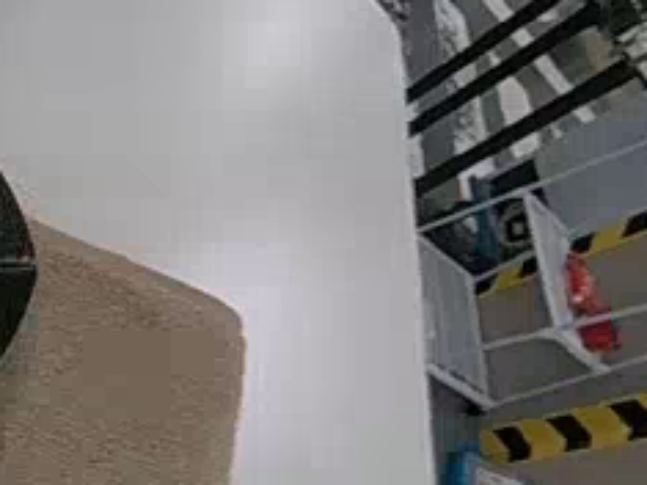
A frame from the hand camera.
Question: Point (563, 282) is how far from the camera?
[A] 1.96 m
[B] 7.68 m
[C] 3.88 m
[D] 0.99 m
Answer: [A]

Question: How far does the camera sit from point (117, 78)?
[A] 0.35 m
[B] 0.20 m
[C] 0.61 m
[D] 1.07 m
Answer: [A]

Question: How much farther into the scene does point (590, 241) lie than point (541, 249)?
[A] 0.35 m
[B] 0.20 m
[C] 0.12 m
[D] 0.60 m
Answer: [A]

